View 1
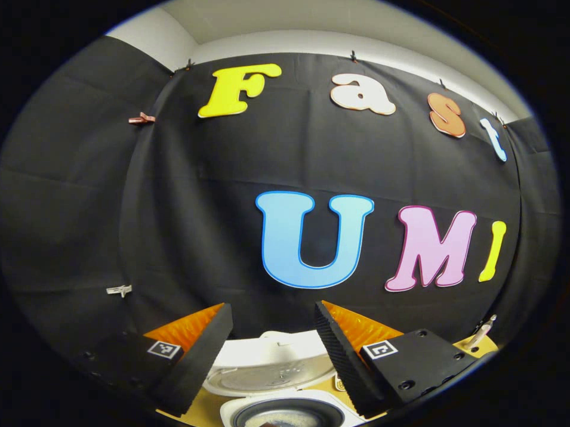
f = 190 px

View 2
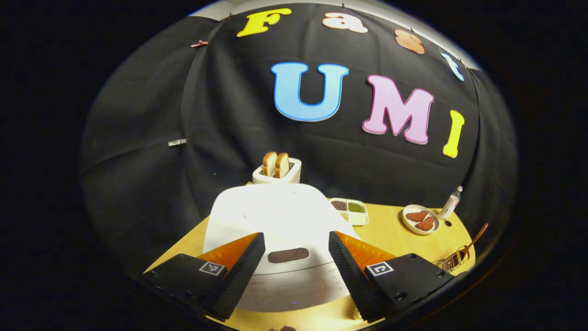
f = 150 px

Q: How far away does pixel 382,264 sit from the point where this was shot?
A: 6.5 cm
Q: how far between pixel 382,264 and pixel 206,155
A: 83.1 cm
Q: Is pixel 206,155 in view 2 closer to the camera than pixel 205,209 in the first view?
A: no
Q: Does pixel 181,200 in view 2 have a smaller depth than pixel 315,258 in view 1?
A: no
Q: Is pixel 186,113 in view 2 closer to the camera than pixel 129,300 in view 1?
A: no
